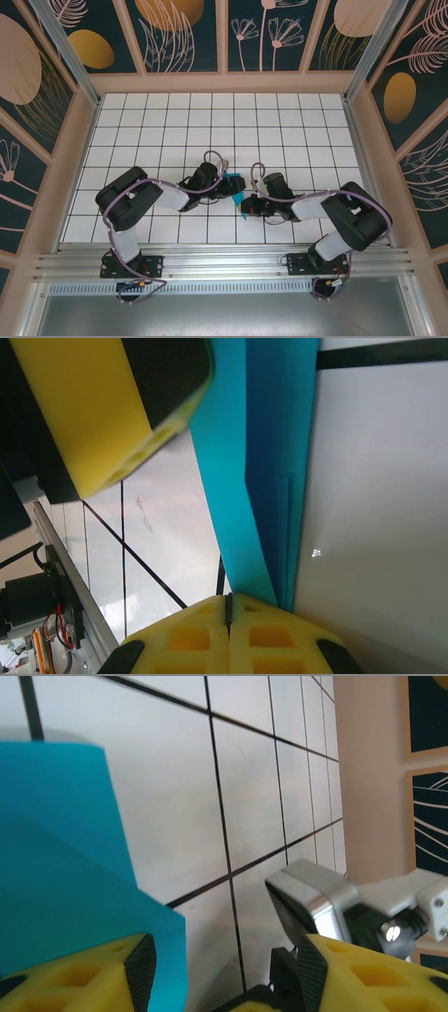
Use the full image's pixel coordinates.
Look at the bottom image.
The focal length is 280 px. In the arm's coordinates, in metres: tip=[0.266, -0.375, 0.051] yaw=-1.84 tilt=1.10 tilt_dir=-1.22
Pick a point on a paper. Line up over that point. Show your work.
Paper: at (63, 872)
Spot straight below the gripper: (138, 931)
Offset right in the image ≈ -0.035 m
Offset up in the image ≈ 0.025 m
Image right, in the arm's axes = (cos(yaw), sin(yaw)) = (cos(-1.84), sin(-1.84)) = (-0.266, -0.964)
Image up, in the arm's axes = (-sin(yaw), cos(yaw)) = (0.964, -0.266)
Move = offset right × image right + offset up × image up = -0.035 × (-0.266, -0.964) + 0.025 × (0.964, -0.266) = (0.033, 0.027) m
New position = tip + move = (0.266, -0.375) + (0.033, 0.027) = (0.299, -0.348) m
Length of the move = √(0.033² + 0.027²) = 0.043 m
Lined up before the move (within 0.02 m)? 0.043 ≥ 0.02, so no
